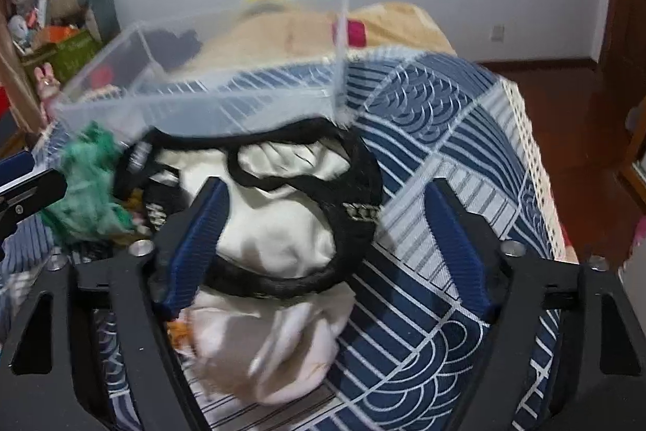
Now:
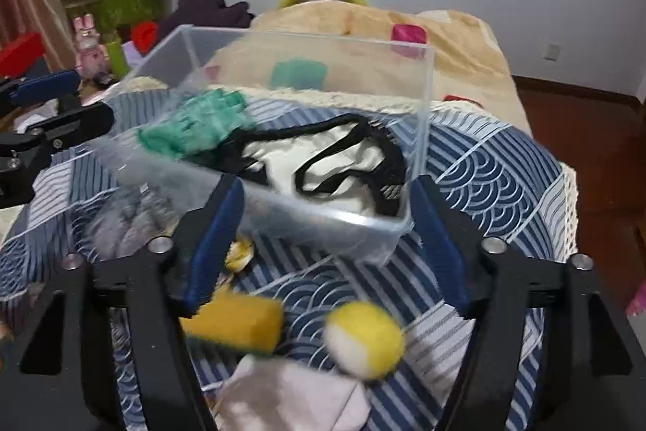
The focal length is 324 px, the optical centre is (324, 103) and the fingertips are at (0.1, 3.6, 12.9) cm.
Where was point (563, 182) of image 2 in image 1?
[502, 89]
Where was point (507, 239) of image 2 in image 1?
[452, 126]
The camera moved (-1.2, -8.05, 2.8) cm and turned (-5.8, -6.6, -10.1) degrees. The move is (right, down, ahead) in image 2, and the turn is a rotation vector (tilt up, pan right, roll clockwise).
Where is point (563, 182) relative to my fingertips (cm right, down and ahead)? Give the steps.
In image 1: (502, 89)
Lens distortion: too large to triangulate
Depth ~ 23.2 cm
Right of the camera ~ 22.1 cm
Down from the camera ~ 7.4 cm
Offset = (right, down, depth) - fingertips = (22.1, 7.4, 23.2) - (0.1, 3.6, 12.9) = (22.0, 3.8, 10.3) cm
Between the fingers? no
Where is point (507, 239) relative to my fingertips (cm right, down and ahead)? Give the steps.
In image 1: (452, 126)
Lens distortion: too large to triangulate
Depth ~ 18.1 cm
Right of the camera ~ 12.6 cm
Down from the camera ~ 9.3 cm
Offset = (right, down, depth) - fingertips = (12.6, 9.3, 18.1) - (0.1, 3.6, 12.9) = (12.5, 5.7, 5.2) cm
Between the fingers? no
